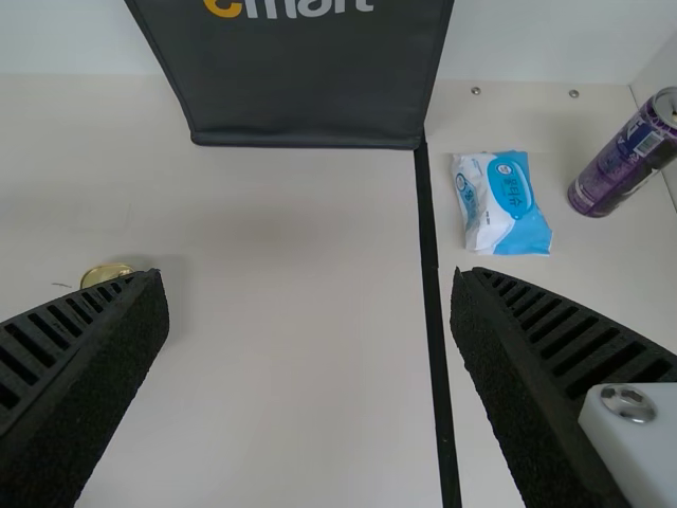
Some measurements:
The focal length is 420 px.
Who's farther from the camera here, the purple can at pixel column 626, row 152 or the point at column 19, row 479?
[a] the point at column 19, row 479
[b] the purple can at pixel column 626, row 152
b
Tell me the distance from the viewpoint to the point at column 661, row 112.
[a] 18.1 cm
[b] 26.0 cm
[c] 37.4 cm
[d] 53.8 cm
c
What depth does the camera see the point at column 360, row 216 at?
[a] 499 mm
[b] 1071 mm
a
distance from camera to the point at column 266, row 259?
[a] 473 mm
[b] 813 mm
a
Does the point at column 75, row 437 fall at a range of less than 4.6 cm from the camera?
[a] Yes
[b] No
b
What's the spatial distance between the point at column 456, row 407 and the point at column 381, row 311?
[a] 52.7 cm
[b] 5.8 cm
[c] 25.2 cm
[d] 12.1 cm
d
